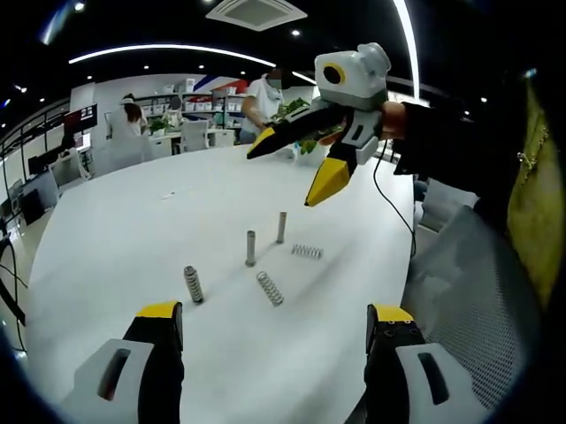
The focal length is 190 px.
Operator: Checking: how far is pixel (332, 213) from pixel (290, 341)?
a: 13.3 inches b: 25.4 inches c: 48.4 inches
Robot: a
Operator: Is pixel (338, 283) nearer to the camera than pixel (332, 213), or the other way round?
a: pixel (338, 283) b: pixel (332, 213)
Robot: a
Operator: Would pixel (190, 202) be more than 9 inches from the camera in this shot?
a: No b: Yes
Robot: b
